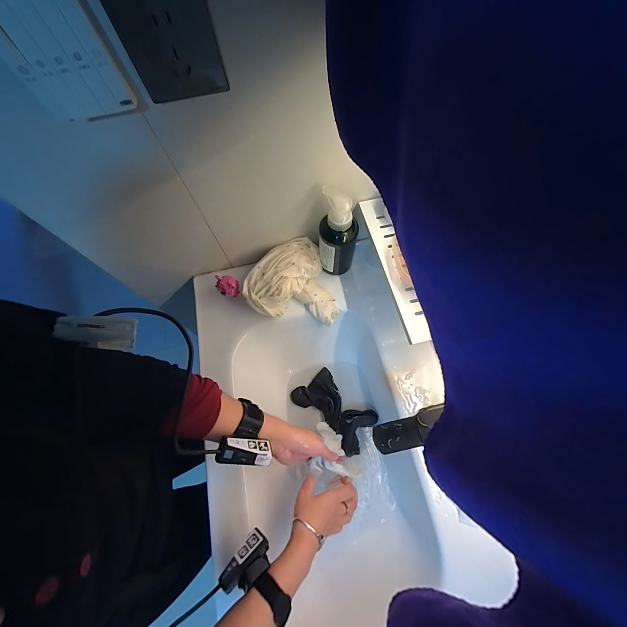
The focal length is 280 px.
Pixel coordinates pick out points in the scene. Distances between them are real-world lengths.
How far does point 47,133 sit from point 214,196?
0.668ft

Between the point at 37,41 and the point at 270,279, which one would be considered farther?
the point at 270,279

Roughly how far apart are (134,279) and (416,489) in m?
0.695

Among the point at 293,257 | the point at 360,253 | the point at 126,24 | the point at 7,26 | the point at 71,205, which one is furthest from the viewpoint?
the point at 360,253

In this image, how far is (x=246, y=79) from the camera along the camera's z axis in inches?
12.88

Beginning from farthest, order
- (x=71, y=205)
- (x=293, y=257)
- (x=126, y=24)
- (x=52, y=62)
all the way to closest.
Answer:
(x=293, y=257)
(x=71, y=205)
(x=126, y=24)
(x=52, y=62)

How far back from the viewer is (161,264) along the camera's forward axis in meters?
0.547

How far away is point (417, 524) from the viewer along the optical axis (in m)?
0.518

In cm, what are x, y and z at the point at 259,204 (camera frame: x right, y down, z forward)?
(-9.6, -19.4, 50.5)

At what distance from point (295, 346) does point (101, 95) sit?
47.9 cm

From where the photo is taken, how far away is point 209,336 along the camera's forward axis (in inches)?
22.74

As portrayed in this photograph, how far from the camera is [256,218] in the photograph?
20.85 inches

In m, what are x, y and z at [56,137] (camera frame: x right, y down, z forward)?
(-0.290, -0.199, 0.320)

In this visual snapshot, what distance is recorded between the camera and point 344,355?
647mm

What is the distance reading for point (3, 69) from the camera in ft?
0.840

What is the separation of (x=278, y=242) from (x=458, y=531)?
585 millimetres

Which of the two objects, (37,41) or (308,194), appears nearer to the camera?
(37,41)

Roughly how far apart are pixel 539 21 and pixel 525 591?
1.466 feet

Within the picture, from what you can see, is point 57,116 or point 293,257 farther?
point 293,257

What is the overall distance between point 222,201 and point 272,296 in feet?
0.604

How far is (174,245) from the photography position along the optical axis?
0.507m

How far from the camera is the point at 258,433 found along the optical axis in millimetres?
420

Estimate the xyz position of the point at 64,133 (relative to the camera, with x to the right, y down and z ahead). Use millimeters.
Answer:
(-279, -201, 317)
